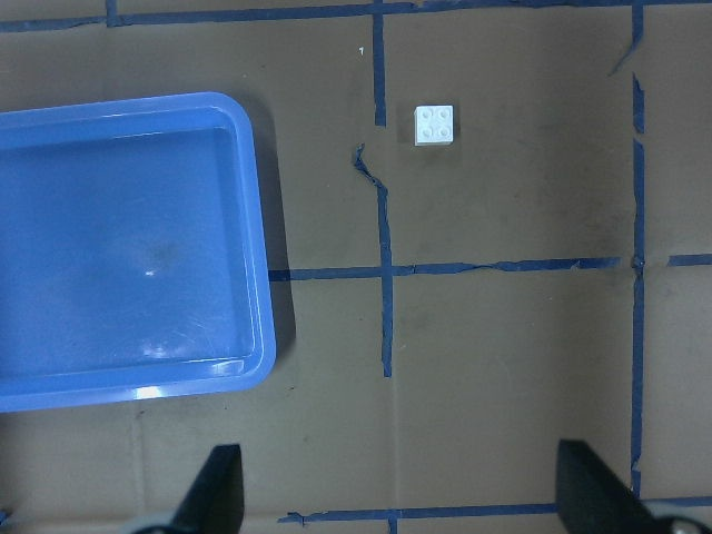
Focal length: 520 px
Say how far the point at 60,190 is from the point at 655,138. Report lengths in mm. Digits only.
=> 553
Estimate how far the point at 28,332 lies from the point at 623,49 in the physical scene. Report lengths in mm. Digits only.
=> 615
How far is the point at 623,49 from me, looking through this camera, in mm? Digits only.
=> 469
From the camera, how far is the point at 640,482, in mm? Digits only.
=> 503
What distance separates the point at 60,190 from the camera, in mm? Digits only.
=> 481
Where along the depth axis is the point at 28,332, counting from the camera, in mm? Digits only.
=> 492
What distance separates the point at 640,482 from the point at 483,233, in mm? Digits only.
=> 290
